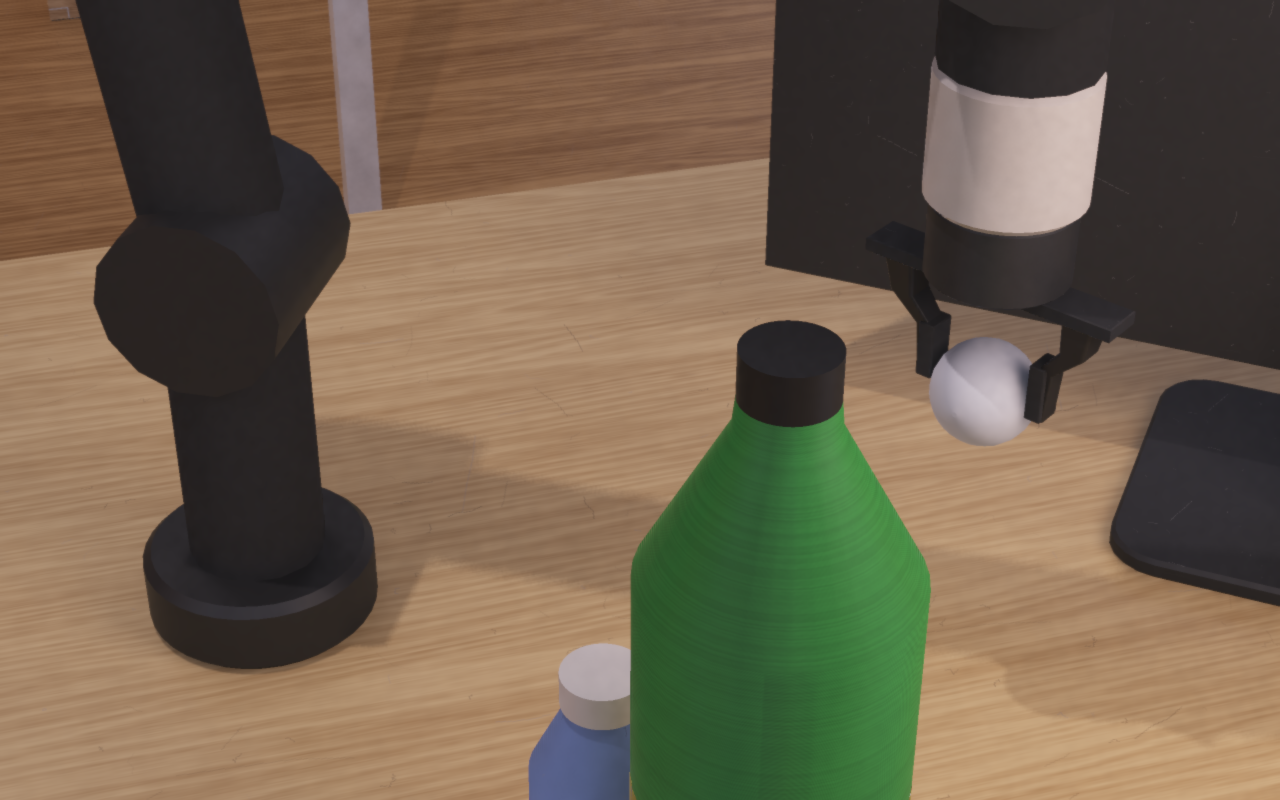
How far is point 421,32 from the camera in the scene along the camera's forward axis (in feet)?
11.269

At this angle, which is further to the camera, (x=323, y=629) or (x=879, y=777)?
(x=323, y=629)

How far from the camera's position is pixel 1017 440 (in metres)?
1.108

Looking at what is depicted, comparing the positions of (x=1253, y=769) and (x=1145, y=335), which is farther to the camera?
(x=1145, y=335)

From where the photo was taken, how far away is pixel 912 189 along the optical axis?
1.049m

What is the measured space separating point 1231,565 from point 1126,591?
5.0cm

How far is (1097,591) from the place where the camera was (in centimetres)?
100.5

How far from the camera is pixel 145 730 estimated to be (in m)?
0.923

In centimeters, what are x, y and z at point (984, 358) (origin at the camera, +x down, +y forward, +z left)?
(-1.6, 83.2, -13.2)

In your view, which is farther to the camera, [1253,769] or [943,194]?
[1253,769]

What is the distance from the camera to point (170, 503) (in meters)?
1.060

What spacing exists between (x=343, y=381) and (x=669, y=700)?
561 millimetres

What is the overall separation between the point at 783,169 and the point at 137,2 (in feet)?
1.214

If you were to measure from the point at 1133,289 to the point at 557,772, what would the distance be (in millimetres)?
428

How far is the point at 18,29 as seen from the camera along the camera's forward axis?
3439 mm

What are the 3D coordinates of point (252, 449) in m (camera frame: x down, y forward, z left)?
(0.021, 0.915, 0.163)

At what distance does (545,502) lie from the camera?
1.062m
